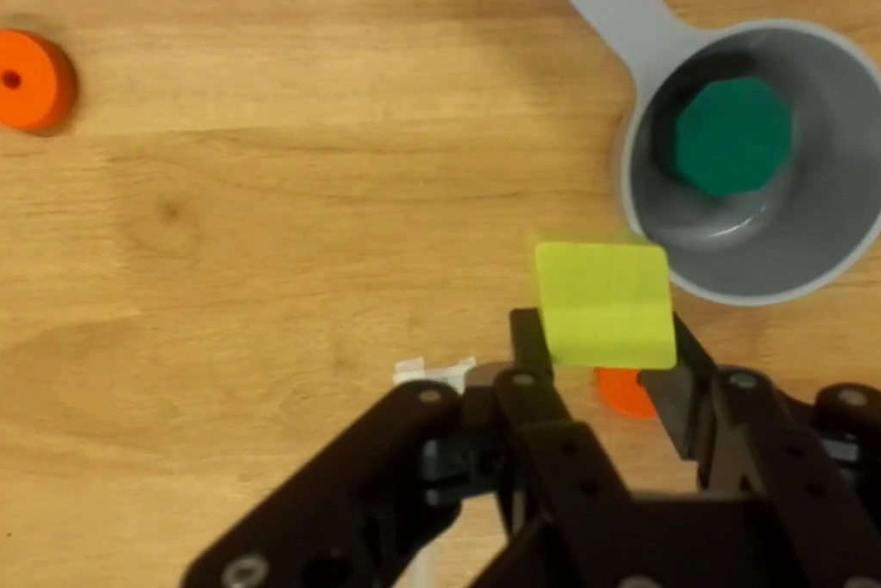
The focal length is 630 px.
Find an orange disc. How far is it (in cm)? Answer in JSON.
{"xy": [21, 70], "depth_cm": 24.2}
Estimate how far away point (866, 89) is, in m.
0.196
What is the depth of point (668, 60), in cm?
18.8
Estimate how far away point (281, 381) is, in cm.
28.0
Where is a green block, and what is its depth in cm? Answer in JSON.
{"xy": [604, 292], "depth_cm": 14.5}
